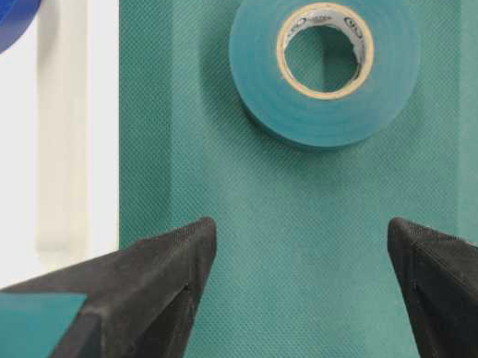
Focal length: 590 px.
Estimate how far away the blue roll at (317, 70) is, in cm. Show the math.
Real size ≈ 7.0 cm
Edges: (232, 70), (417, 70)
Apparent size = 417 − 232 = 185 px
Depth = focal length × real size / apparent size = 590 × 7.0 / 185 = 22.3 cm
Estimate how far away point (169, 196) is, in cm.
23.3
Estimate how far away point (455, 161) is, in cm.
23.8
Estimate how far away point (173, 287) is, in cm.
13.0
